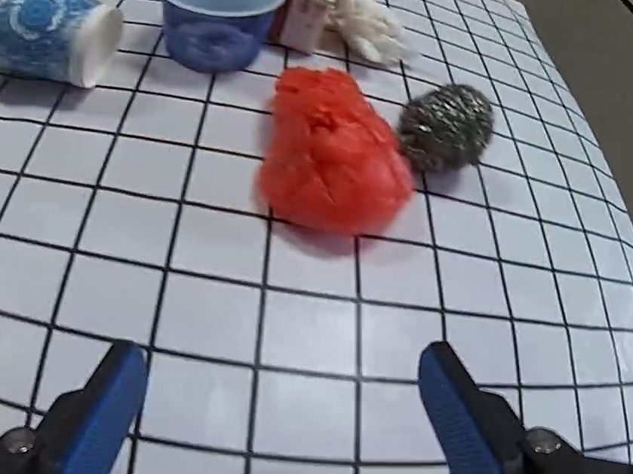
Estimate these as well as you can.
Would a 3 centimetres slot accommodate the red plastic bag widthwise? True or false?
False.
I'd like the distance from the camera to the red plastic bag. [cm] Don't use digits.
Twenty-one centimetres.
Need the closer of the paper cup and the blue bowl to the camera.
The paper cup.
